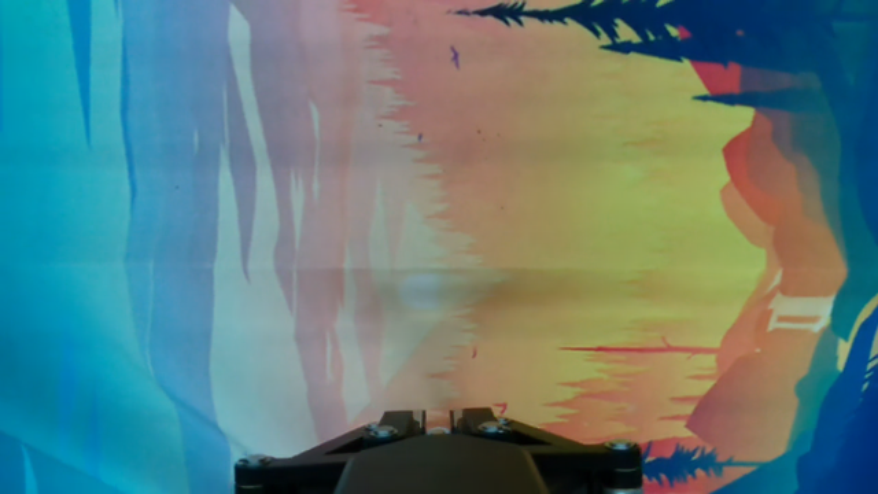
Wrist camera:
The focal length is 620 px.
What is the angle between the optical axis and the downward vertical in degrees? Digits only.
15
